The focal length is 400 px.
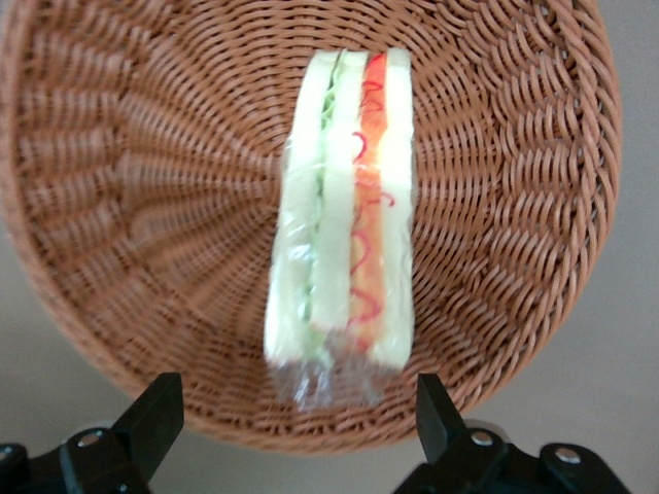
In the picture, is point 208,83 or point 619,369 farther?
point 619,369

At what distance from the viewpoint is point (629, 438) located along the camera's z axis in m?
0.27

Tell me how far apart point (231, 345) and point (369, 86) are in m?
0.17

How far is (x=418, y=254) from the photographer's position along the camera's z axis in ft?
0.77

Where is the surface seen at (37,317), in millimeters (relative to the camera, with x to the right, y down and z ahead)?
(-201, 44, 270)

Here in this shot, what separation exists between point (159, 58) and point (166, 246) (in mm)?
105

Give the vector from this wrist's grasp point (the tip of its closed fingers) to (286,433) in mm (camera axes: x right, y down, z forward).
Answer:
(-14, 52, 65)

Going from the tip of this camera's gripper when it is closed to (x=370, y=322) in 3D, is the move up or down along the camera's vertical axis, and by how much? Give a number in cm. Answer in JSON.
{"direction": "up", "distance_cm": 2.8}

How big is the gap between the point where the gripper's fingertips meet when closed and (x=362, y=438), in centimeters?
8.4

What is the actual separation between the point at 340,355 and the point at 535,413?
20.1 cm

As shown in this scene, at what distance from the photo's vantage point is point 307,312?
0.14m

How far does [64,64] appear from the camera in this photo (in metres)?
0.19

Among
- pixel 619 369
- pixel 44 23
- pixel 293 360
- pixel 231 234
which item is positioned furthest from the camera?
pixel 619 369

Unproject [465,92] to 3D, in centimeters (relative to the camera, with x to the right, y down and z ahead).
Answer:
(7.1, -8.5, 21.1)

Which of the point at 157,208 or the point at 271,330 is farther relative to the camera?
the point at 157,208

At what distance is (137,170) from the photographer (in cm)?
23.1

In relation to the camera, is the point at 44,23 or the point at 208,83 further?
the point at 208,83

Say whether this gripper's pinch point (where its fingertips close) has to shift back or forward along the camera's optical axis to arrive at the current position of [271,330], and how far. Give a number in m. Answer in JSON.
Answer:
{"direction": "back", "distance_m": 0.019}

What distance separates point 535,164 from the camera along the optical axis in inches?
7.81

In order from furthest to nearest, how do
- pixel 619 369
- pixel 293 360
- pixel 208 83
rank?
pixel 619 369 > pixel 208 83 > pixel 293 360

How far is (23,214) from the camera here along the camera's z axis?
199mm

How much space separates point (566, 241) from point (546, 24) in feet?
0.32

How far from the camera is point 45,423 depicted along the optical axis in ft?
0.96

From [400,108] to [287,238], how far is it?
0.07m

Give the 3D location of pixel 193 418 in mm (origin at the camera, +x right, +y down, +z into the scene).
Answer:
(-78, 93, 223)

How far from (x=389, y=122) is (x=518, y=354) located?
132mm

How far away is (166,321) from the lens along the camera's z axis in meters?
0.24
